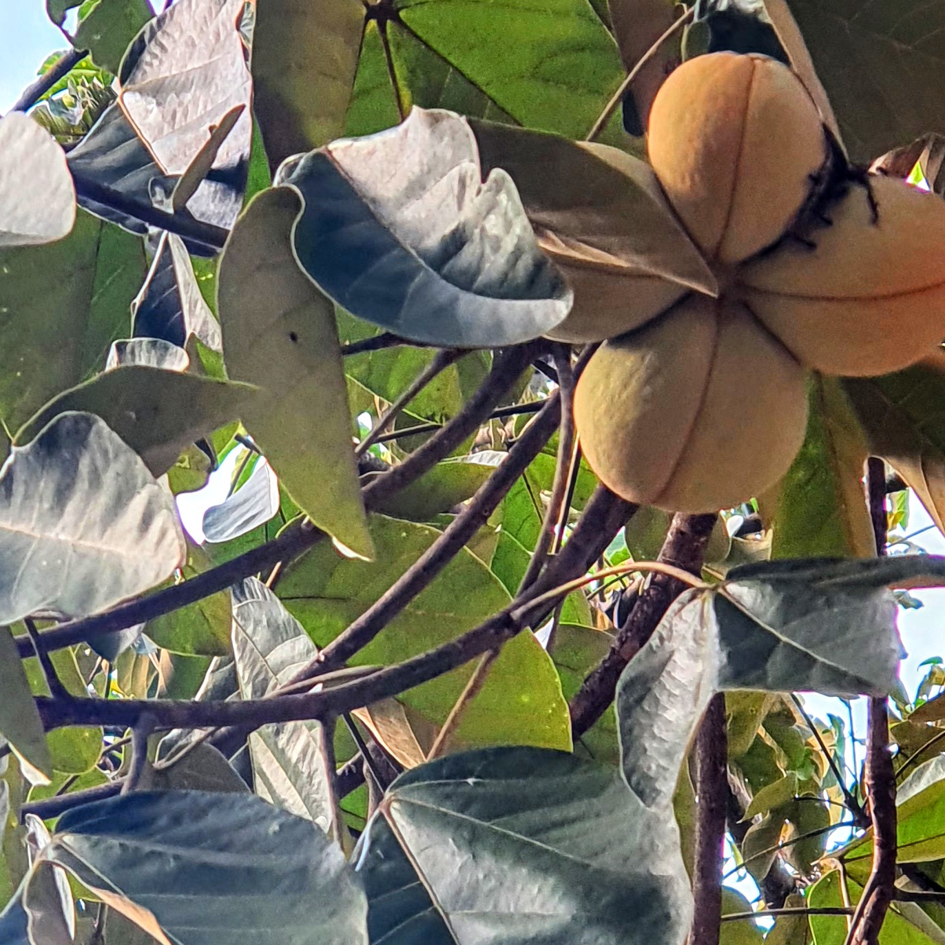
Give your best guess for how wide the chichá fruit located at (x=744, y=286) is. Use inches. 6.3 in
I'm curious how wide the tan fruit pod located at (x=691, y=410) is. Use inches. 3.1 in
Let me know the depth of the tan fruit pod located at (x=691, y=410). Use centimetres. 104.0 cm
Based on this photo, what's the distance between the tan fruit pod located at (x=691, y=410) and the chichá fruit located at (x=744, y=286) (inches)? 2.0 in
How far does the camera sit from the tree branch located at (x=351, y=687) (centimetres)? 105.1 cm
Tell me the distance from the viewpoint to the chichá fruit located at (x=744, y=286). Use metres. 1.044 m
